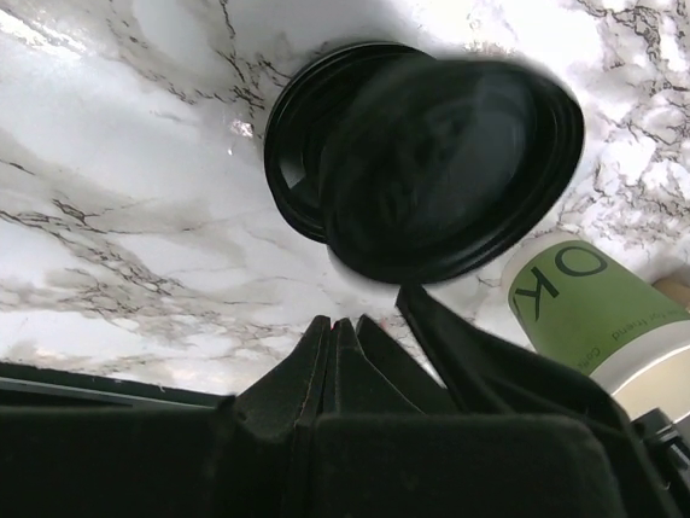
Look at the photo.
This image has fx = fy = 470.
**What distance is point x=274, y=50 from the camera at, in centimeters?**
Around 19.0 cm.

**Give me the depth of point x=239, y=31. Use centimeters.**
I'd estimate 18.2 cm.

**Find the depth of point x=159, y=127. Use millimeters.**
I'd estimate 196 mm.

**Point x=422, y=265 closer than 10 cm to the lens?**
Nope.

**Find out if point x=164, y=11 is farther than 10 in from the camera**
Nope.

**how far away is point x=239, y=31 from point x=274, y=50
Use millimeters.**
Roughly 15 mm.

